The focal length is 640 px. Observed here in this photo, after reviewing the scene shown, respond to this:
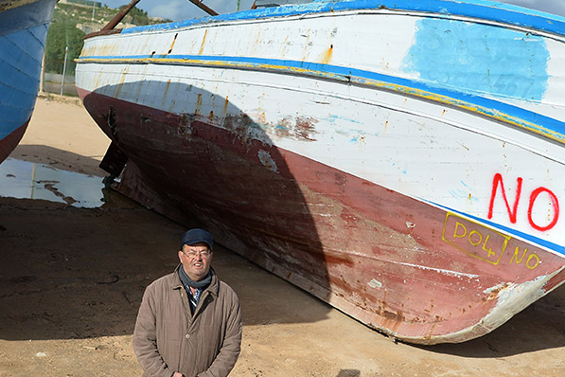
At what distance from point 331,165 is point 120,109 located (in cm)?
403

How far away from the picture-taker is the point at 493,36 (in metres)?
4.28

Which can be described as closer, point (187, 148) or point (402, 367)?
point (402, 367)

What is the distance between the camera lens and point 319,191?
5200 millimetres

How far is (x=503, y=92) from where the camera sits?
423cm

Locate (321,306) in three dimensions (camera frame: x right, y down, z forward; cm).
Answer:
(34, 104, 567)

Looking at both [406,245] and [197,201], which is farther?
[197,201]

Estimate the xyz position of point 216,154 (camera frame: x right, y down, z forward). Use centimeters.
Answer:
(-64, -32, 610)

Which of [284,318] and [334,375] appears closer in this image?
[334,375]

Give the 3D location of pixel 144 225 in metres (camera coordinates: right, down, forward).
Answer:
(-1.73, 0.47, 7.99)

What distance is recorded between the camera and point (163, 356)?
262 centimetres

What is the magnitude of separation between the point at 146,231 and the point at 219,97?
2474mm

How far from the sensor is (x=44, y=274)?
221 inches

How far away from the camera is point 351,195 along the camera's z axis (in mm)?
4972

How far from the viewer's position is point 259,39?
559 cm

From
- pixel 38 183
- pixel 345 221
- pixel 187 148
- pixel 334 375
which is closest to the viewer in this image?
pixel 334 375

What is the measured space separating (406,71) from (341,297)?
2069mm

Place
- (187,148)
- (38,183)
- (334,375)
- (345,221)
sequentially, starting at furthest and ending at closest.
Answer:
(38,183), (187,148), (345,221), (334,375)

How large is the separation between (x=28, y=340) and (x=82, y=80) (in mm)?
6763

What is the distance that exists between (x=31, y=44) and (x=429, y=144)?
3.44 meters

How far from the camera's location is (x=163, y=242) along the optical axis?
7326mm

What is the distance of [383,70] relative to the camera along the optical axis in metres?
4.62

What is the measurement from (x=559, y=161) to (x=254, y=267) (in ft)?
11.1
